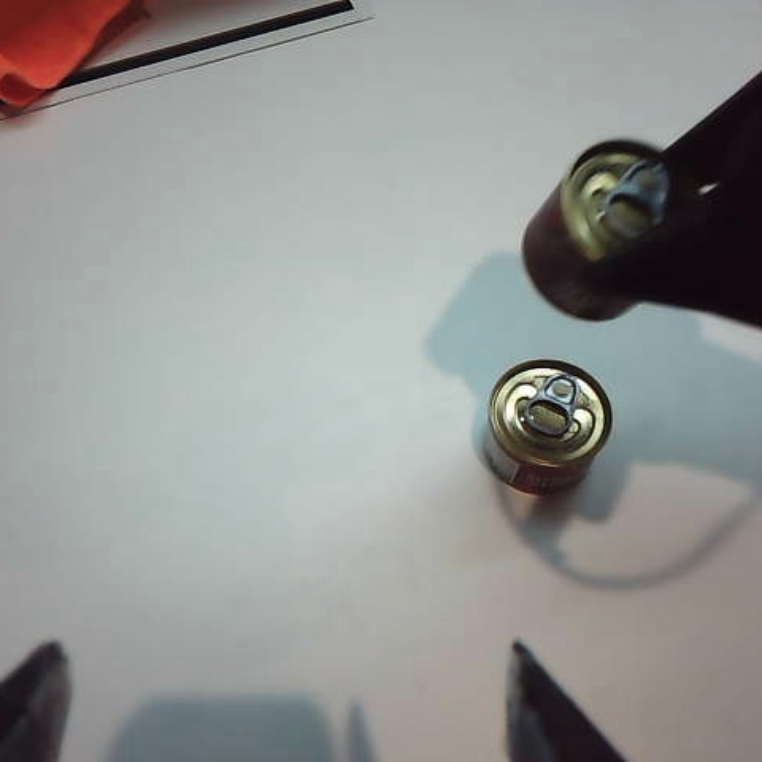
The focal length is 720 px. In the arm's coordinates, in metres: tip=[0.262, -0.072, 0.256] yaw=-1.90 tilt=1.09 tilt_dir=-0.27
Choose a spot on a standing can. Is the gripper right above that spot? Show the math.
Standing can: at (548, 423)
Going straight down, the gripper lands: below the image
Error right in the image ≈ 0.073 m
Error up in the image ≈ 0.131 m
Image right, in the arm's axes = (cos(yaw), sin(yaw)) = (cos(-1.90), sin(-1.90)) = (-0.323, -0.946)
Image up, in the arm's axes = (-sin(yaw), cos(yaw)) = (0.946, -0.323)
Move = error right × image right + error up × image up = 0.073 × (-0.323, -0.946) + 0.131 × (0.946, -0.323) = (0.100, -0.111) m
Goal = tip + move = (0.262, -0.072) + (0.100, -0.111) = (0.362, -0.183) m
Distance to move = √(0.100² + (-0.111)²) = 0.149 m
Lined up (within 0.02 m)? 0.149 ≥ 0.02, so no
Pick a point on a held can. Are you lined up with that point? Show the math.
Held can: at (592, 223)
Going straight down, the gripper lands: below the image
Error right in the image ≈ 0.080 m
Error up in the image ≈ 0.157 m
Image right, in the arm's axes = (cos(yaw), sin(yaw)) = (cos(-1.90), sin(-1.90)) = (-0.323, -0.946)
Image up, in the arm's axes = (-sin(yaw), cos(yaw)) = (0.946, -0.323)
Move = error right × image right + error up × image up = 0.080 × (-0.323, -0.946) + 0.157 × (0.946, -0.323) = (0.123, -0.126) m
Goal = tip + move = (0.262, -0.072) + (0.123, -0.126) = (0.385, -0.198) m
Distance to move = √(0.123² + (-0.126)²) = 0.176 m
Lined up (within 0.02 m)? 0.176 ≥ 0.02, so no
